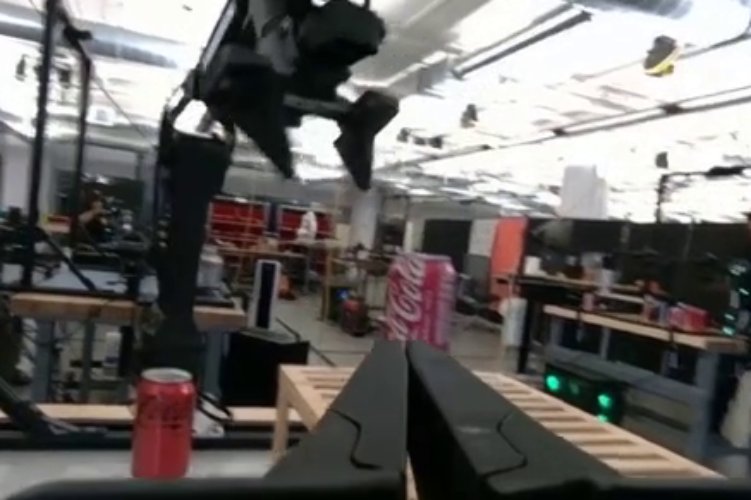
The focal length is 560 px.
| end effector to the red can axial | 382 mm. |
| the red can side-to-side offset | Right by 61 mm. |
